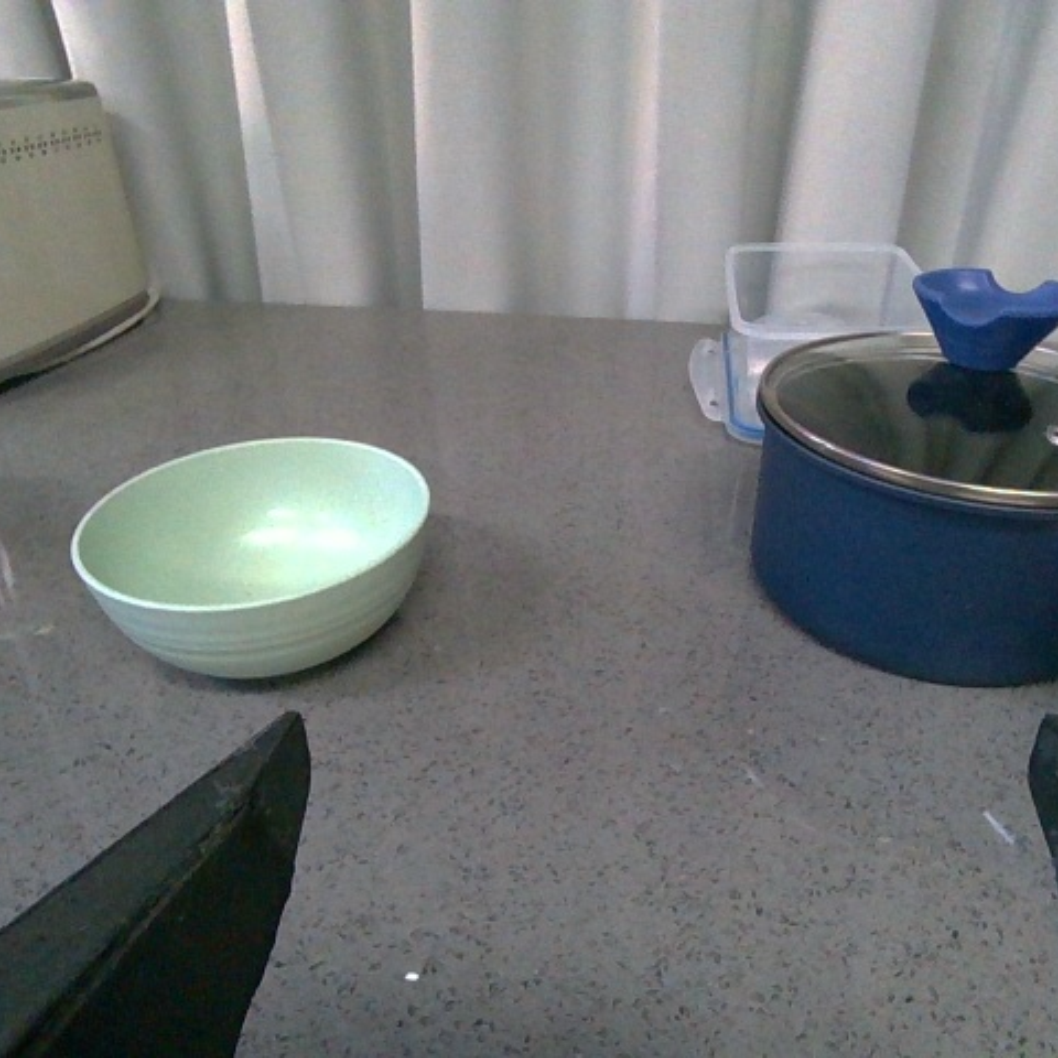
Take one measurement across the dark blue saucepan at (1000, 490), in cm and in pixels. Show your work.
True span: about 17.0 cm
Edge pixels: (942, 272), (1050, 678)
Span in the image = sqrt((1050 - 942)^2 + (678 - 272)^2) = 420 px
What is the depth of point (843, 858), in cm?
27.8
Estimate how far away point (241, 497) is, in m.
0.403
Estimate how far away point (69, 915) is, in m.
0.067
